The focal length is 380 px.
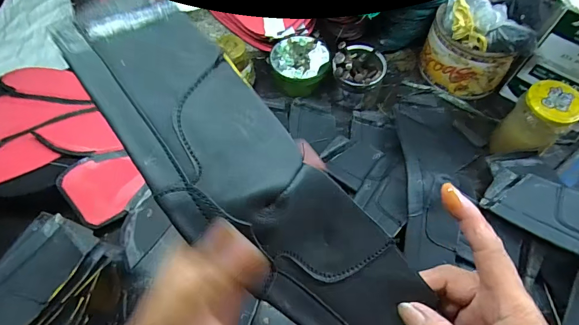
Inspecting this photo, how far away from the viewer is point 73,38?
0.24 metres

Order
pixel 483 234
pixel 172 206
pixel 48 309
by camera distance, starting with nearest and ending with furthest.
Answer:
pixel 172 206, pixel 483 234, pixel 48 309

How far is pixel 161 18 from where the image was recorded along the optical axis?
24.8 cm

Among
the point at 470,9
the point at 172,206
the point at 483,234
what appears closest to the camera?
the point at 172,206

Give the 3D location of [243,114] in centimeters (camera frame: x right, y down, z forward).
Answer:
(-2.7, -2.9, 23.0)

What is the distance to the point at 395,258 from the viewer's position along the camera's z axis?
0.834 ft

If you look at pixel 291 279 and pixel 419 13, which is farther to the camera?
pixel 419 13

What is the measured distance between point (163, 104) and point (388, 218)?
36.5 centimetres

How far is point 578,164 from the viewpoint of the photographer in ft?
1.94

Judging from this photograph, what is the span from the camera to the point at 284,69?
0.65 m

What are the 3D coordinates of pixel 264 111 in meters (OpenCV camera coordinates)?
(-0.015, -0.031, 0.231)

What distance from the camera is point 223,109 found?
23.1cm

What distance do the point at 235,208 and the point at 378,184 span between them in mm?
364

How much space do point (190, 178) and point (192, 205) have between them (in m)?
0.02

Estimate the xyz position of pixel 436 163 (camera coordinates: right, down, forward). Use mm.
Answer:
(207, 2, 538)

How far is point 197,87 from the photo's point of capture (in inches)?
9.24

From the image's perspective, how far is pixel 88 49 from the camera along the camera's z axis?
0.791ft

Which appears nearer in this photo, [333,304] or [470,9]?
[333,304]

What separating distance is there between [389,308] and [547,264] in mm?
374

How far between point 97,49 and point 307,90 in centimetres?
46.3

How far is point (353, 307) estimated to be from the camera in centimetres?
25.6

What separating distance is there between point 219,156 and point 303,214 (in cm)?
6.2

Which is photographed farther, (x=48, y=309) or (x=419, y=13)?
(x=419, y=13)
